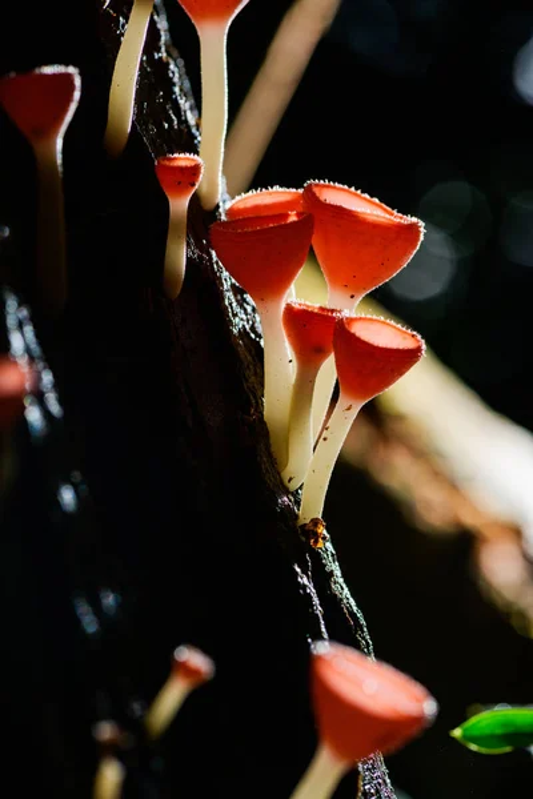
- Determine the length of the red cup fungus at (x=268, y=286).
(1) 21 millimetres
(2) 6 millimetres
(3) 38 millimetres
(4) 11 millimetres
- (3) 38 millimetres
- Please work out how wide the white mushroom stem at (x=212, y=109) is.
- 4 millimetres
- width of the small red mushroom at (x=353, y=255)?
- 15 millimetres
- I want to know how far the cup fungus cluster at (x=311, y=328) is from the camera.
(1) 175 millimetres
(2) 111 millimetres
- (1) 175 millimetres
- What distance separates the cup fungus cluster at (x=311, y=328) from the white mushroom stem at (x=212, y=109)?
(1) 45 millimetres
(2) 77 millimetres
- (1) 45 millimetres
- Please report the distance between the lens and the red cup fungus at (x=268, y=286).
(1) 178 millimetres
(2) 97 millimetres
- (1) 178 millimetres
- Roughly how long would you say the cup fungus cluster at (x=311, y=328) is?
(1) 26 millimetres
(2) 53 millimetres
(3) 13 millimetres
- (2) 53 millimetres
